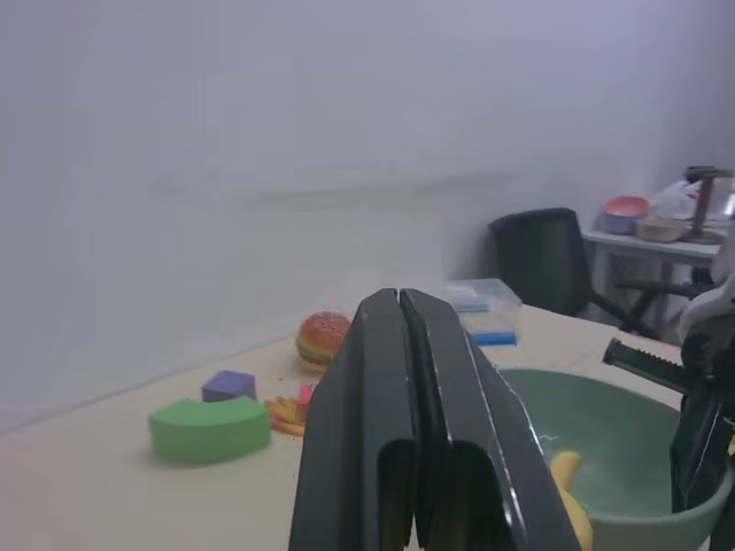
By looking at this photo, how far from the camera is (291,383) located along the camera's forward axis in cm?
65.4

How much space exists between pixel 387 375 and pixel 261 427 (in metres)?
0.474

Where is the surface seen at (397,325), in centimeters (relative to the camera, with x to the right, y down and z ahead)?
(0.5, 0.8, 7.6)

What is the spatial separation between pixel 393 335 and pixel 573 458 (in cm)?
24.4

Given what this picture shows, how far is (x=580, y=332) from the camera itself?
809 millimetres

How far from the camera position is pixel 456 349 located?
0.231 ft

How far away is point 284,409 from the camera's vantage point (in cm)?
56.3

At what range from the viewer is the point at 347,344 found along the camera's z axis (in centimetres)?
7.8

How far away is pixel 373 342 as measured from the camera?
7.1cm

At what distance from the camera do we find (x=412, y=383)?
0.066 m

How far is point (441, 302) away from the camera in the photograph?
0.278 ft

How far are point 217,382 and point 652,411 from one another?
1.498 ft

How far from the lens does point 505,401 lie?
0.065 m

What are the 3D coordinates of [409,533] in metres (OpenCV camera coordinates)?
(0.006, 0.036, 0.063)

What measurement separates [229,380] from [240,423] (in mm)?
91

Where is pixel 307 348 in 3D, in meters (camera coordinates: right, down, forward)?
(-0.084, 0.102, 0.663)

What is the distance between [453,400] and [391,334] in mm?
16
